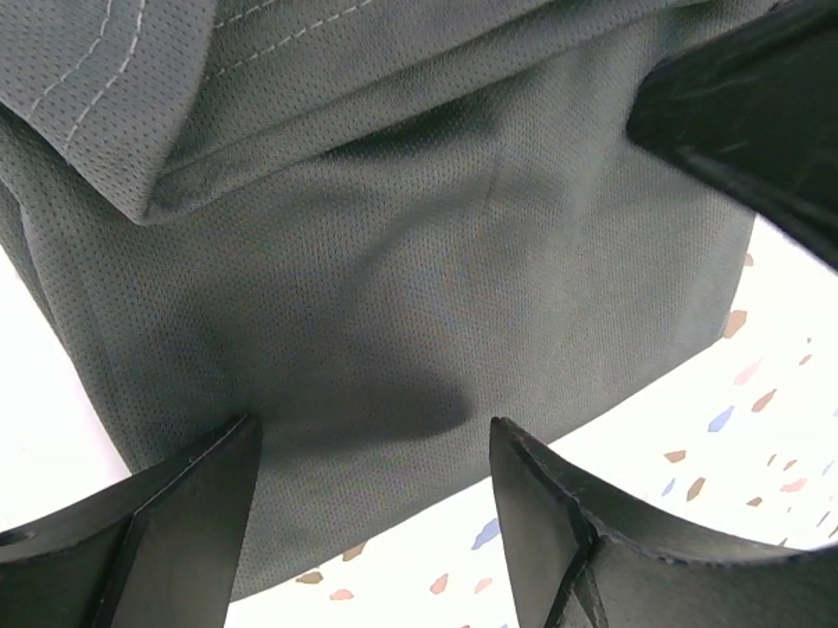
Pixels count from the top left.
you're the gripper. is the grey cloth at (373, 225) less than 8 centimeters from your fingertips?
yes
